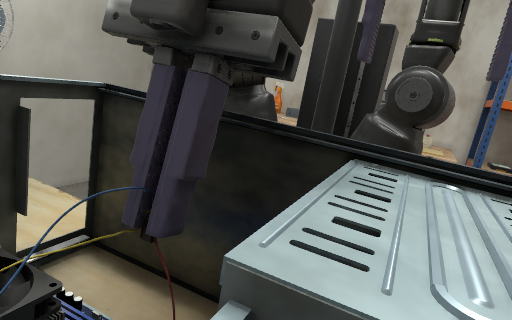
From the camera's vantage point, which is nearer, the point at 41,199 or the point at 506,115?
the point at 41,199

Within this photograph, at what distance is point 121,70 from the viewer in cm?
306.1

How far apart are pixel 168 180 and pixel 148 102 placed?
48 mm

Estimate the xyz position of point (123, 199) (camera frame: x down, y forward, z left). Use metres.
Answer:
(0.040, 0.362, 0.135)

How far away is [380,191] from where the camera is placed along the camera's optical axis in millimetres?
179

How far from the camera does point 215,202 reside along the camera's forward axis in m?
0.32

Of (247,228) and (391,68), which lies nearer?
(247,228)

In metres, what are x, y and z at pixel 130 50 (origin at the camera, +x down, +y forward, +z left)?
(-0.953, 3.092, 1.092)

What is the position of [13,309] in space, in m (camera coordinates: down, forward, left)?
(0.073, 0.173, 0.118)

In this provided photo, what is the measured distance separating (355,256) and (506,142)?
261.1cm

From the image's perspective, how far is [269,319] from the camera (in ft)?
0.28

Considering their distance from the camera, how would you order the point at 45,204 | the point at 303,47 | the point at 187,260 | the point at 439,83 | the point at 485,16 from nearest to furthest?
1. the point at 187,260
2. the point at 45,204
3. the point at 439,83
4. the point at 485,16
5. the point at 303,47

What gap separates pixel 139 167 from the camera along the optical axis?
0.21 meters

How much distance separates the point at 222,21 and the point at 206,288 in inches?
9.66

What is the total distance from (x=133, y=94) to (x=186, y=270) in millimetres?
175

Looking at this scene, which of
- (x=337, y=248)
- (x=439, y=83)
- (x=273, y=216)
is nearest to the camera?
(x=337, y=248)

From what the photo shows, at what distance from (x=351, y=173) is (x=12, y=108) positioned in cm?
26.1

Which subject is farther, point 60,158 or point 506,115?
point 60,158

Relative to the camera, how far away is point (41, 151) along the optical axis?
2.60 meters

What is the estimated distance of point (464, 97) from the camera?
228.2cm

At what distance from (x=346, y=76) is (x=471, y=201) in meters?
0.77

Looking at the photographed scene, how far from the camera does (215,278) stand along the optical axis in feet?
1.07

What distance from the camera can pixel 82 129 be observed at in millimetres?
2867
